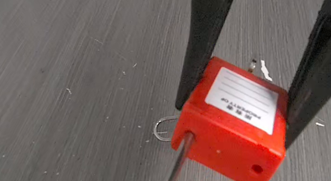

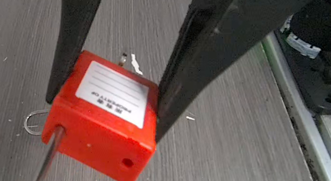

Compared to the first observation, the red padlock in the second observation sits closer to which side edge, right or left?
Left.
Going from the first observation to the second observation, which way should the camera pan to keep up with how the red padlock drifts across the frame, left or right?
Left.
